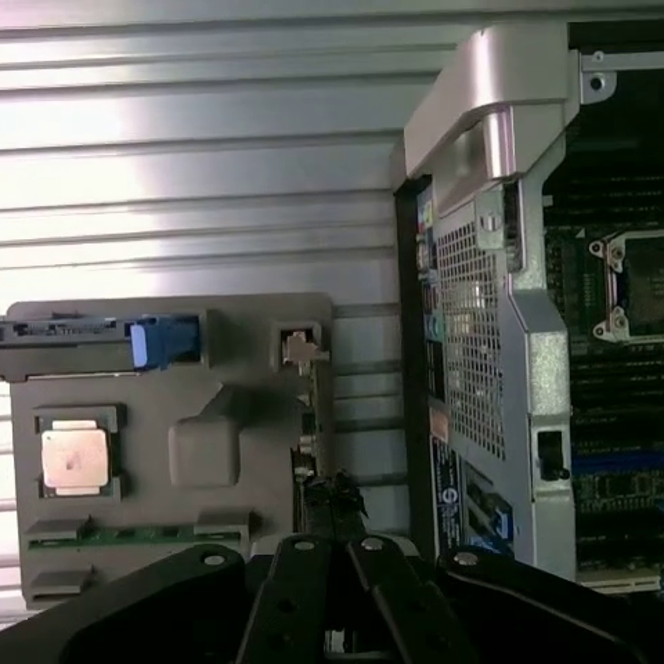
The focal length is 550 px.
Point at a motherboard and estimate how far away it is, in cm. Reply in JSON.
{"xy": [643, 227], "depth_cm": 36.1}
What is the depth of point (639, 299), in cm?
36.2
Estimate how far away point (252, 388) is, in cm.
37.4
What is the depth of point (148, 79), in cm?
36.8
